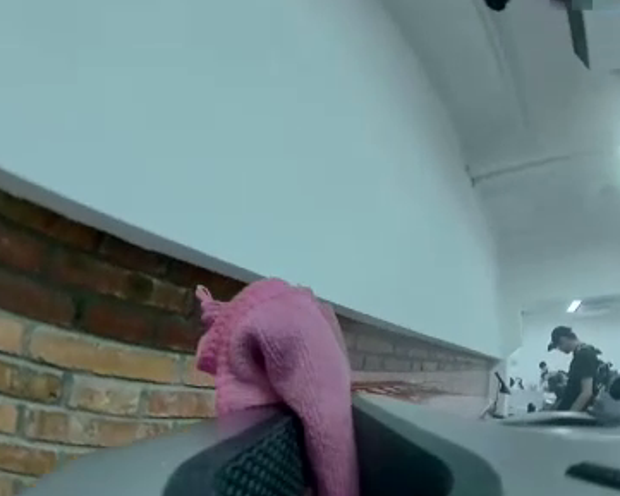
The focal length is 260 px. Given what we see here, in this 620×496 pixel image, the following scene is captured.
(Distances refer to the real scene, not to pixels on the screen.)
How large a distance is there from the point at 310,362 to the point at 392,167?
76.2 centimetres

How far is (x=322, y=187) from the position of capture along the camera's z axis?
1.631ft

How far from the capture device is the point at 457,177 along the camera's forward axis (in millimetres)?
1474

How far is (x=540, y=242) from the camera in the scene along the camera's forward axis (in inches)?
93.24

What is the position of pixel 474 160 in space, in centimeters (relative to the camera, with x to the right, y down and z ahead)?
(142.1, -78.8, 198.2)

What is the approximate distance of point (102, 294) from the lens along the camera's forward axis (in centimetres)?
32.8

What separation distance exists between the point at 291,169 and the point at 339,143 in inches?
7.33

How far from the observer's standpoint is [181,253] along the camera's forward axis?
338mm

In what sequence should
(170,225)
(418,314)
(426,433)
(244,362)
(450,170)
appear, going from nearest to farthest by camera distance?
1. (426,433)
2. (244,362)
3. (170,225)
4. (418,314)
5. (450,170)

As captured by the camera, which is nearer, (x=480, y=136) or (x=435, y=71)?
(x=435, y=71)

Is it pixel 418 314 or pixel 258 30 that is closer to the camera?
pixel 258 30

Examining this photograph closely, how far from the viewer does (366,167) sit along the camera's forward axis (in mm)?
637

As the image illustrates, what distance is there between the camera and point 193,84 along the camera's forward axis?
32.9 centimetres

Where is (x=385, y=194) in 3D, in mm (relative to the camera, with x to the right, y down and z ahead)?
(206, -148, 691)

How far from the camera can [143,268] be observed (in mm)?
380

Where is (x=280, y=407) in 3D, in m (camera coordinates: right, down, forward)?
(-0.012, 0.063, 0.092)

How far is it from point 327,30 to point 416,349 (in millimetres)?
1198

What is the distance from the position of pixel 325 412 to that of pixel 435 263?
94.7 cm

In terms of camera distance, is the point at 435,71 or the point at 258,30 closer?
the point at 258,30

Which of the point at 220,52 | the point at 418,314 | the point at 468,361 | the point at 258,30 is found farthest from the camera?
the point at 468,361

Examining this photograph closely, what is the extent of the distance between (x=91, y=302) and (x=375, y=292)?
541 mm

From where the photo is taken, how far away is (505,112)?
157.0 cm

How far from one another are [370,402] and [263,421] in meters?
0.042
